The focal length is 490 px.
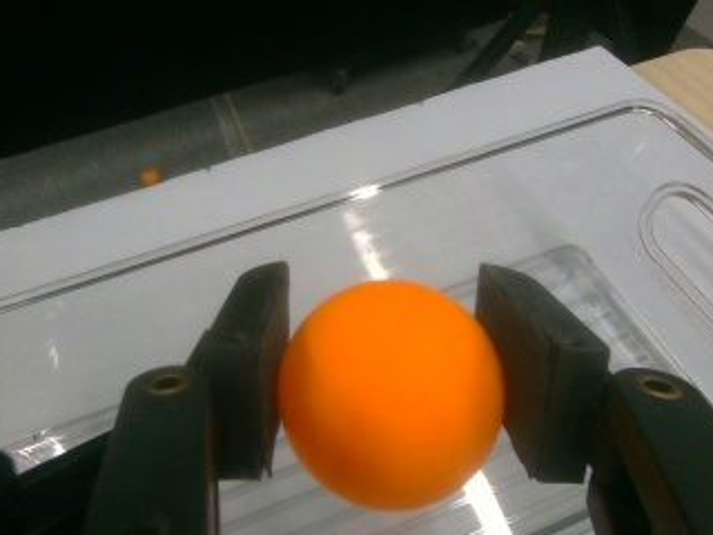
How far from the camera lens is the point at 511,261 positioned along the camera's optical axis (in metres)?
0.211

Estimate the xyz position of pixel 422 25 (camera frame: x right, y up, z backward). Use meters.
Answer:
(0.159, 0.586, -1.175)

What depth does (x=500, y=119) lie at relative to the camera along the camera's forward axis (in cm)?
26.9

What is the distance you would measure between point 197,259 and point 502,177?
0.102 meters

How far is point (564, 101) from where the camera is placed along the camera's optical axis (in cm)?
27.7

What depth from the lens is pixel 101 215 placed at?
0.238m

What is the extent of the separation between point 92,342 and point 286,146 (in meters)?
0.138

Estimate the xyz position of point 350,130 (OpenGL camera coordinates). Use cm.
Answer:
(-0.3, 7.6, -26.8)

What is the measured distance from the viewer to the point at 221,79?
1055mm

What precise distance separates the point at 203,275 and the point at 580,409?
4.45 inches

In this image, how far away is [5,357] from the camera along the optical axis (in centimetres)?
14.0

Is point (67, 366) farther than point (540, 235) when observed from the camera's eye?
No

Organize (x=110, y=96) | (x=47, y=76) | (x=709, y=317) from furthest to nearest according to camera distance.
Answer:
(x=110, y=96) → (x=47, y=76) → (x=709, y=317)

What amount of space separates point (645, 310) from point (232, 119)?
121.6 centimetres

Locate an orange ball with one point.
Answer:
(391,391)

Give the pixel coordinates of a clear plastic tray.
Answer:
[645,177]

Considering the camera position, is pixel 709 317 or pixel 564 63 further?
pixel 564 63

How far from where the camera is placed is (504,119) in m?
0.269

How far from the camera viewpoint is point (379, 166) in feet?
0.826
